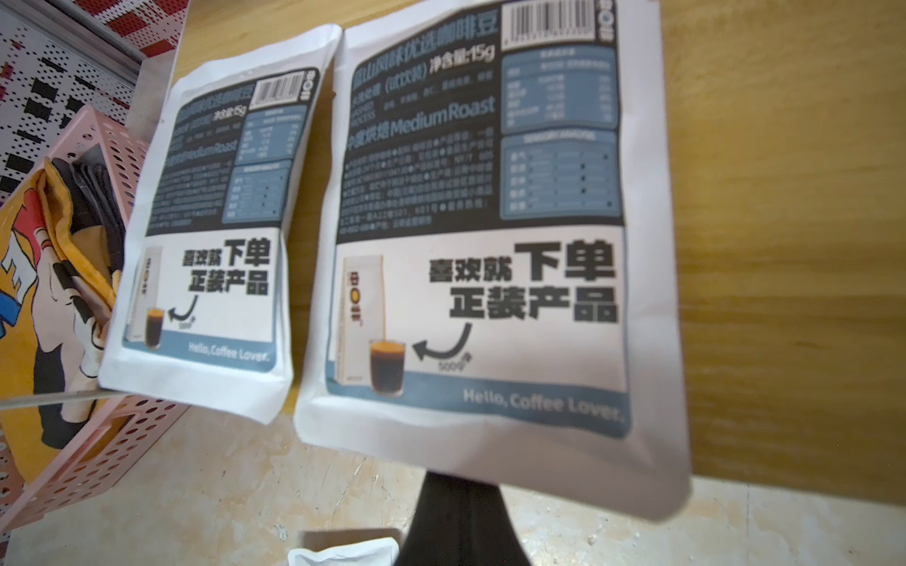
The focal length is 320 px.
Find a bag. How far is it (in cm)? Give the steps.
Position in the image: (498, 185)
Edge pixels: (317, 259), (674, 259)
Span in the image = 674 - 317 = 357 px
True span: about 9.5 cm
Distance = focal length * true span / span in the image = 320 * 9.5 / 357 = 8.5 cm
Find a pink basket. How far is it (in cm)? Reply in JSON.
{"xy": [149, 411], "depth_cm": 29.8}
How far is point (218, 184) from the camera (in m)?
0.115
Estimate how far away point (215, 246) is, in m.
0.108
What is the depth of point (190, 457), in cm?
32.4
